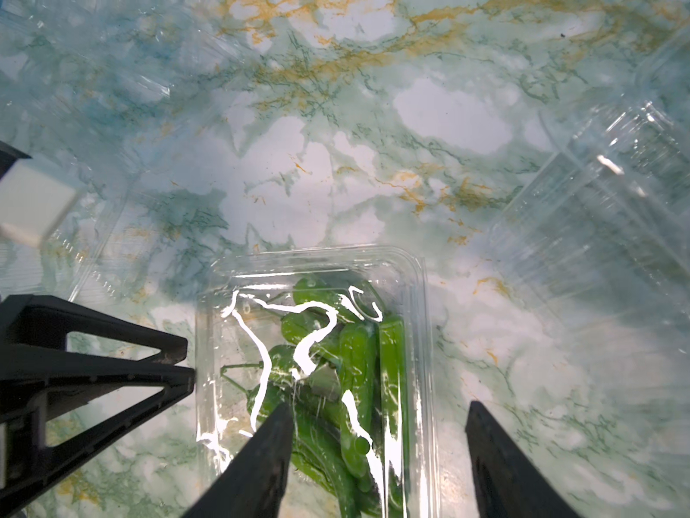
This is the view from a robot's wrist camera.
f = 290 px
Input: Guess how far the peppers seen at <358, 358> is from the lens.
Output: 17.5 cm.
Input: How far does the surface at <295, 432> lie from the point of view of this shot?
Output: 19.1 cm.
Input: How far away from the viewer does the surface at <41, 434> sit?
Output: 15.3 cm.
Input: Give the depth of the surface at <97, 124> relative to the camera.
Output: 30.7 cm.
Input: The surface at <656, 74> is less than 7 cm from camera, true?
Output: Nope.
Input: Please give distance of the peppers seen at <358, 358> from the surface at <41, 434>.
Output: 15.5 cm.
